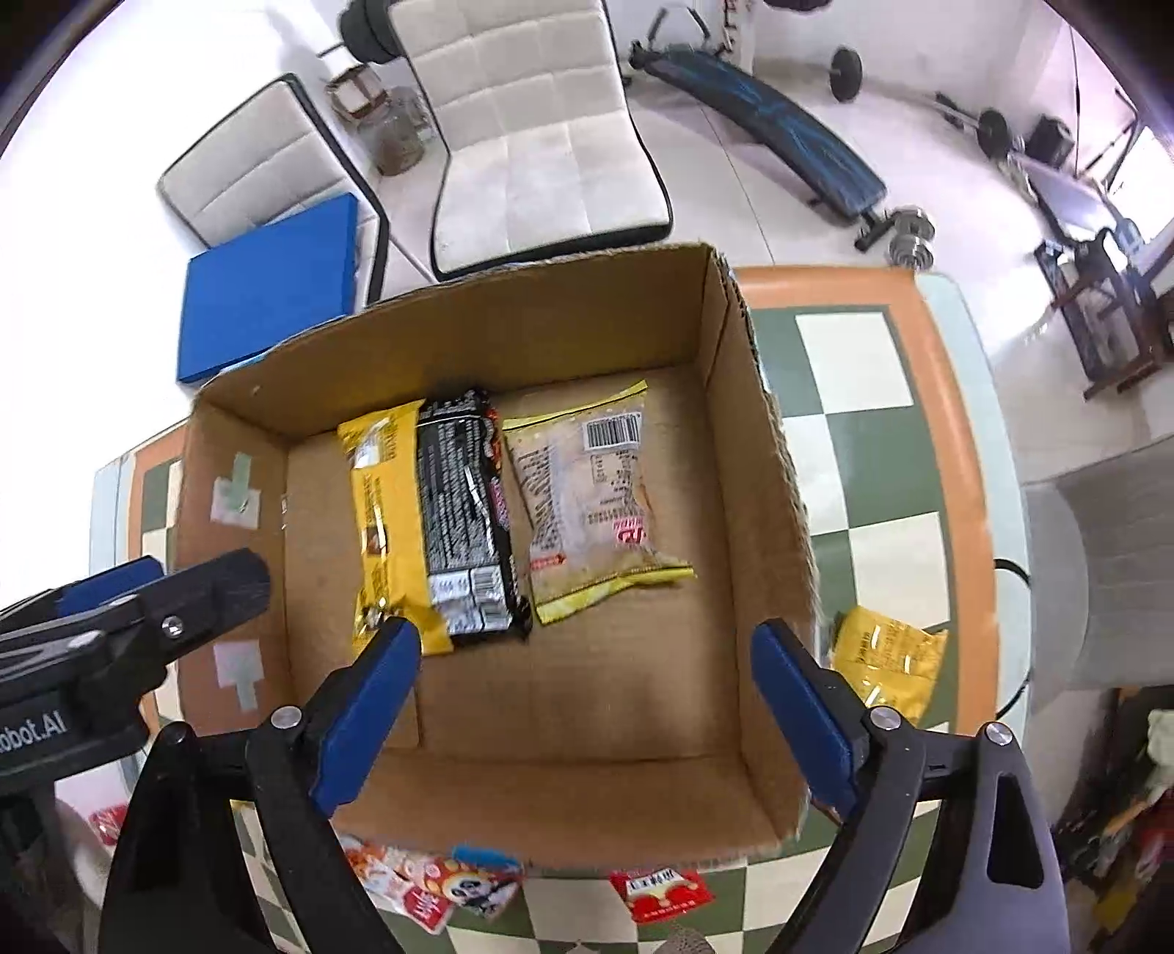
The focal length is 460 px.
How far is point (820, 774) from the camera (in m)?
0.065
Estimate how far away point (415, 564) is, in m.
0.232
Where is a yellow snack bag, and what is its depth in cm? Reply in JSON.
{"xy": [577, 459], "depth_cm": 23.9}
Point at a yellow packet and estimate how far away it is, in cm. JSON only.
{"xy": [886, 657], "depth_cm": 21.2}
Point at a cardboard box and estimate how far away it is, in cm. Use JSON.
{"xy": [613, 740], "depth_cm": 22.9}
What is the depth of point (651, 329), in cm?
22.5
